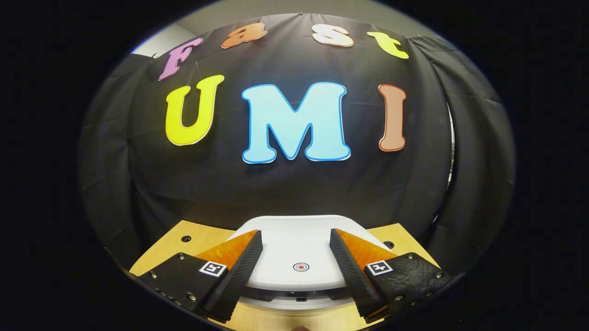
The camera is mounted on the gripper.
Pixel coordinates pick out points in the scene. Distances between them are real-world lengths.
<question>What distance is there between pixel (198, 200) and pixel (391, 232)? Round it. Use a full sentence.</question>
<answer>The distance separating pixel (198, 200) and pixel (391, 232) is roughly 87 cm.</answer>
<question>i need the depth for pixel (184, 156)
Round it. Use a full sentence.</question>
<answer>The estimated depth of pixel (184, 156) from the camera is 45 cm.</answer>
<question>Along the viewing direction, how far away is pixel (391, 232)? Round it. Use a full sentence.</question>
<answer>The camera sees pixel (391, 232) at a depth of 52 cm.</answer>
<question>Which of pixel (392, 75) or pixel (216, 234) is the shorter distance from the camera? Use a full sentence.</question>
<answer>Checking pixel (392, 75) against pixel (216, 234), the one with less depth is pixel (392, 75).</answer>
